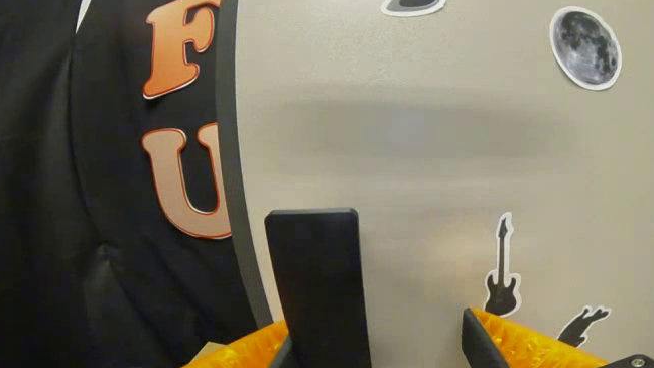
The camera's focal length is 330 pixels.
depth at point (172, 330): 0.773 m
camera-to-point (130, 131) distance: 0.669 m
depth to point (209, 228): 0.657 m
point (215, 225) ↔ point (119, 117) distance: 0.392 m
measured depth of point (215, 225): 0.651 m
